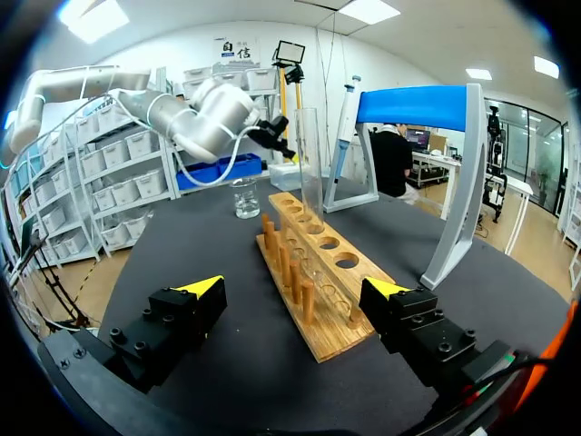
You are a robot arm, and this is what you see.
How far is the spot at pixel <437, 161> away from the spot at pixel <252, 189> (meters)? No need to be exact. 1.65 meters or so.
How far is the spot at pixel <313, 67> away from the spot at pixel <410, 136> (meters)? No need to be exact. 1.60 meters or so.
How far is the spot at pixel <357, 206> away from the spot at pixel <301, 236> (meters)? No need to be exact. 0.30 meters or so.
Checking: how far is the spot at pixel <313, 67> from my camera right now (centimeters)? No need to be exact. Around 211 centimeters.
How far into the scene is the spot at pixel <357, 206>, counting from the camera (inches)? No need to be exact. 18 inches from the camera.
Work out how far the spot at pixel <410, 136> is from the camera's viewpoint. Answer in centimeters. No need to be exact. 178 centimeters or so.
